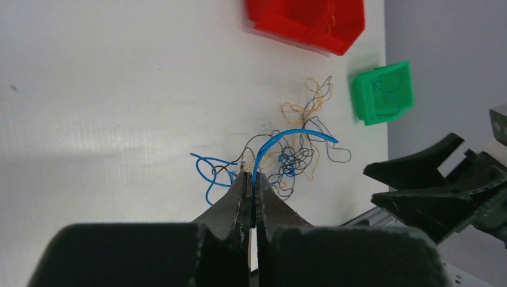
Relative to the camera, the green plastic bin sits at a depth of 68.9 cm.
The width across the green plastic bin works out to 12.4 cm.
